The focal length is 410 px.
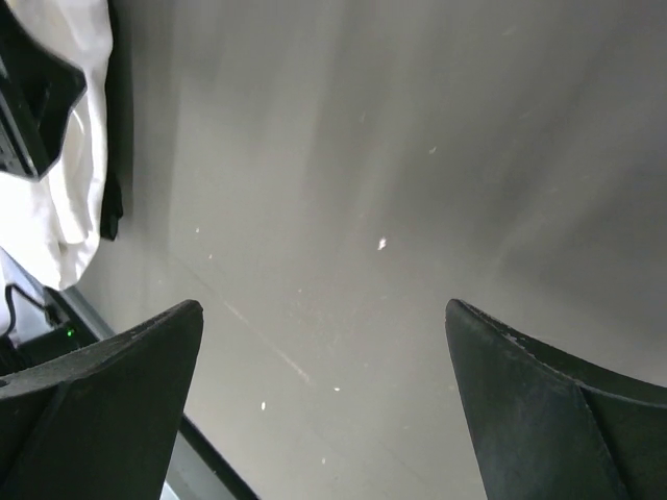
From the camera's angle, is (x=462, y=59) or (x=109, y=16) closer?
(x=462, y=59)

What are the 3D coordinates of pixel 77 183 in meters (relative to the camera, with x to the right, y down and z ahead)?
(-0.183, -0.050, 0.289)

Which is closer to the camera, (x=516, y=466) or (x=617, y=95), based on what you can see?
(x=516, y=466)

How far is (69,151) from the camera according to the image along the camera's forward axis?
274 millimetres

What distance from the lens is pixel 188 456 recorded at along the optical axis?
17.41 inches

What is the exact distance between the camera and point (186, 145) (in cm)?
27.3

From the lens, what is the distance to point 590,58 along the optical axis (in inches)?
5.01

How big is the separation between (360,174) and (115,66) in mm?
226

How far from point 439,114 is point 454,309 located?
0.256ft

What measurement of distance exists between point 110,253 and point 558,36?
1.364 ft

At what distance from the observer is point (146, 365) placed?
10.3 cm

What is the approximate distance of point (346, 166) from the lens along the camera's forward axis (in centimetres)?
19.8

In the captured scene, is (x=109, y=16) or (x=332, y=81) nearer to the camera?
(x=332, y=81)

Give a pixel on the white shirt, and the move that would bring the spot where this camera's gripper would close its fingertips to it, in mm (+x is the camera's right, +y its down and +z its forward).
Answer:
(73, 188), offset (-182, -67, 139)

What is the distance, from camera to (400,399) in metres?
0.223

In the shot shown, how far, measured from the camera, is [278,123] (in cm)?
21.6

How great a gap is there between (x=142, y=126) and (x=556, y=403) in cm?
31.3

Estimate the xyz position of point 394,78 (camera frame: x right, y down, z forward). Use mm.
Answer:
(25, -73, 169)
